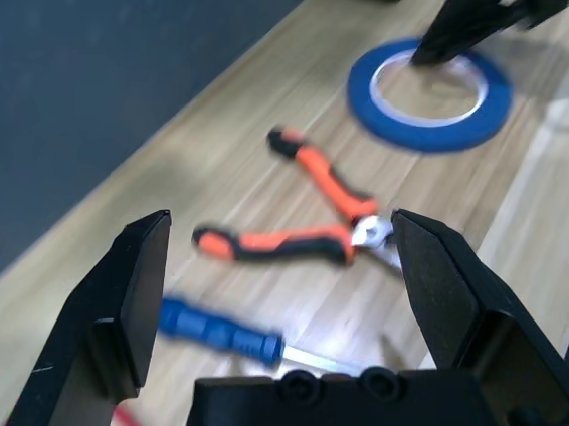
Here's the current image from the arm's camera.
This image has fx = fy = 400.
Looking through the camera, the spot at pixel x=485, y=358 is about 9 cm away.
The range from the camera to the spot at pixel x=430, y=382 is 6 cm.
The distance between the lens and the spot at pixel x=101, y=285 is 9 cm.
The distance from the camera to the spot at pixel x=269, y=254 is 26 cm.
